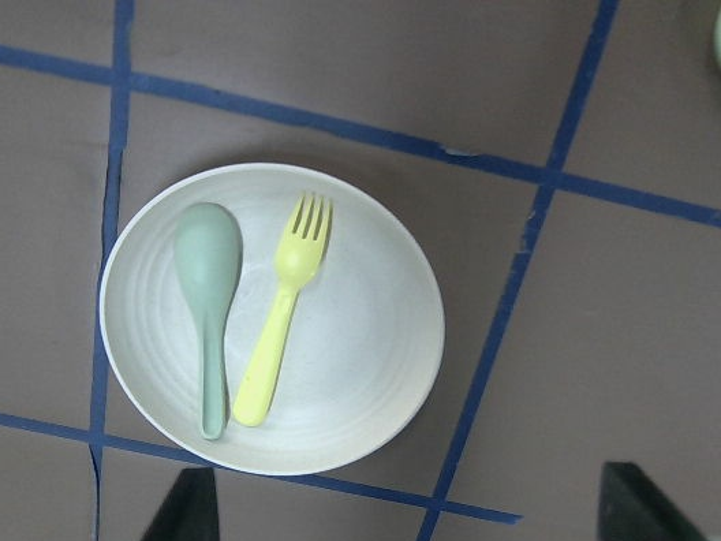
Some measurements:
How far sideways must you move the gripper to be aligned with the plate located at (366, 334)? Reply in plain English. Maybe 1.3 centimeters to the left.
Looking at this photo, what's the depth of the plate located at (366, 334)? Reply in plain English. About 40.3 centimeters.
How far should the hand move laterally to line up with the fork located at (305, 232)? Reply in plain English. Something like 4.8 centimeters to the left.
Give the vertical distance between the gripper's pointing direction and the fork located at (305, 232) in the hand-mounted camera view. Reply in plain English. Roughly 4.8 centimeters up.
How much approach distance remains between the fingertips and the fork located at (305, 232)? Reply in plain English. 21.9 centimeters or so.
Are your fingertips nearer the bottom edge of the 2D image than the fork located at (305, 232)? Yes.
